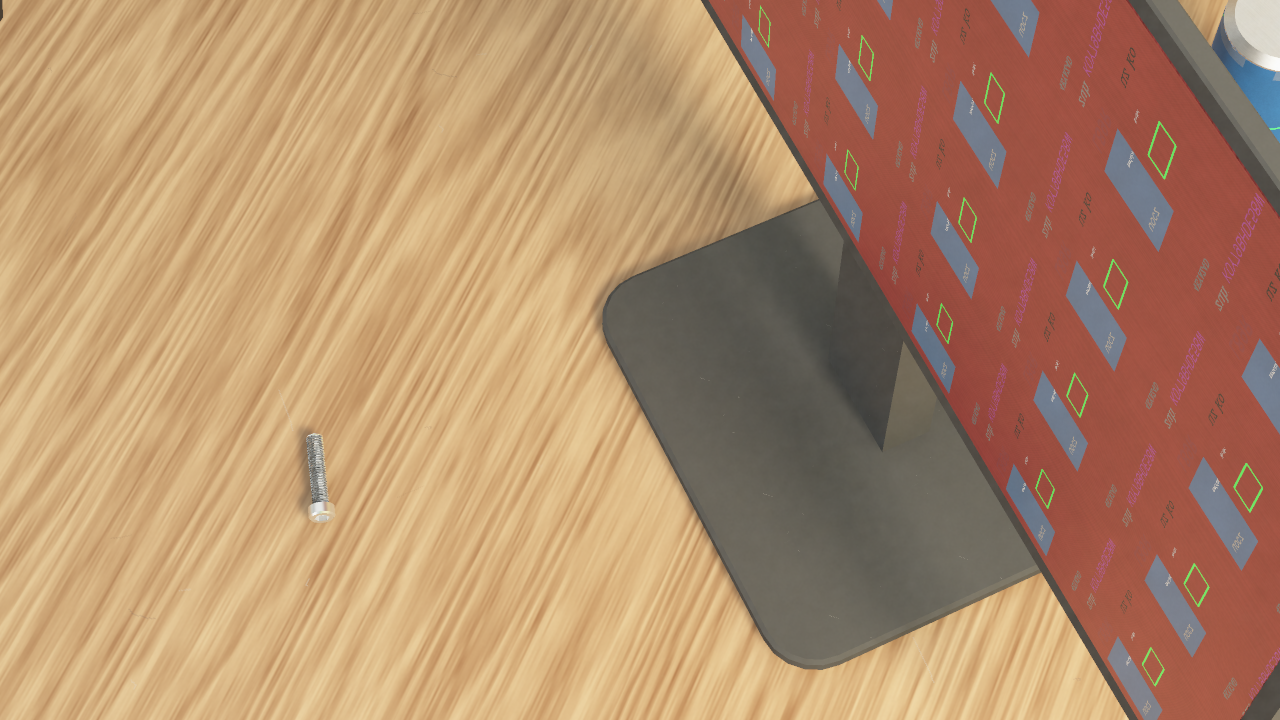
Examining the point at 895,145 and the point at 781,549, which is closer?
the point at 895,145

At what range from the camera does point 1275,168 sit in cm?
61.6

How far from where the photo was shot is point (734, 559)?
1.075 m

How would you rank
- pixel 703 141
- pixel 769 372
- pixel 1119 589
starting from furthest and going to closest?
pixel 703 141 > pixel 769 372 > pixel 1119 589

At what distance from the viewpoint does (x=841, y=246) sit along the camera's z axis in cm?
115.1

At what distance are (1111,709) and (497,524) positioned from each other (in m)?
0.292

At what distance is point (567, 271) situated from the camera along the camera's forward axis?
115.8cm

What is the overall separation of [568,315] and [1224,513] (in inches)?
18.71

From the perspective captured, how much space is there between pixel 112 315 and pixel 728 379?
11.96 inches

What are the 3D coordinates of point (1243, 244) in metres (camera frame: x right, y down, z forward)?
(0.166, -0.032, 0.644)

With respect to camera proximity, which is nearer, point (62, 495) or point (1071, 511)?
point (1071, 511)

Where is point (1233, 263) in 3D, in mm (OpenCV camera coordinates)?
(166, -27, 655)

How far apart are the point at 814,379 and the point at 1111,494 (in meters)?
0.316

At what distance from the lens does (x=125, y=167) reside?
1.188m

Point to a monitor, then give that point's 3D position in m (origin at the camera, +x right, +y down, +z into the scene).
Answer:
[1033,317], at (0.137, -0.015, 0.816)

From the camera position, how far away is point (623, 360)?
3.685 ft

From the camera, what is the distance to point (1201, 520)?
29.46 inches

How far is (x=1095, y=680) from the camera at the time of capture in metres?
1.057
